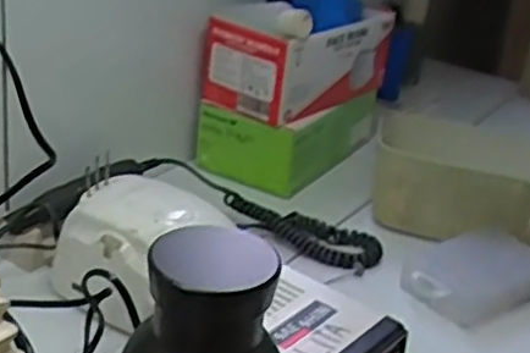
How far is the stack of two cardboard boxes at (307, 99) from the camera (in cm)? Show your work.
Opposite edges: (201, 78), (383, 78)
Physical span ~ 19.8 cm
Apparent span = 383 - 201 = 182 px
Focal length ~ 780 px
Depth = focal length * physical span / apparent span = 780 * 19.8 / 182 = 84.9 cm
